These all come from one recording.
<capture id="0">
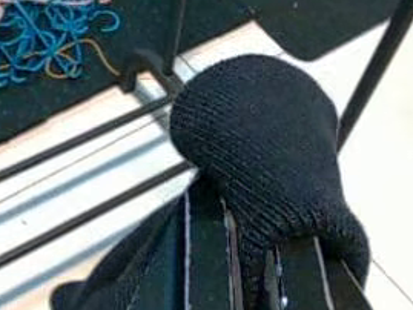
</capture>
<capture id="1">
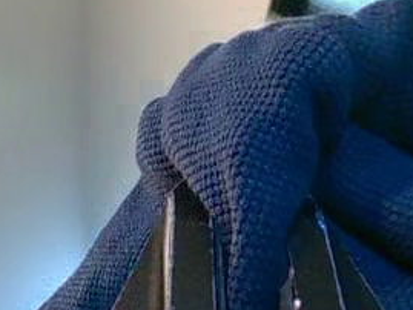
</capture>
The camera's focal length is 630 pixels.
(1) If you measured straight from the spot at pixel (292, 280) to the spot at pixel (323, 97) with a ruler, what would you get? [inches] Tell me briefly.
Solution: Estimated: 1.2 inches.
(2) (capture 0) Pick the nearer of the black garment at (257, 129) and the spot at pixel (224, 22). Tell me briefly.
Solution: The black garment at (257, 129) is nearer.
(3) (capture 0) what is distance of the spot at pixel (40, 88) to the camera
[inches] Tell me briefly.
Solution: The depth is 41.3 inches.
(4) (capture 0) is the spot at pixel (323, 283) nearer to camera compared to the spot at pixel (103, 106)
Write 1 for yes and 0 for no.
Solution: 1
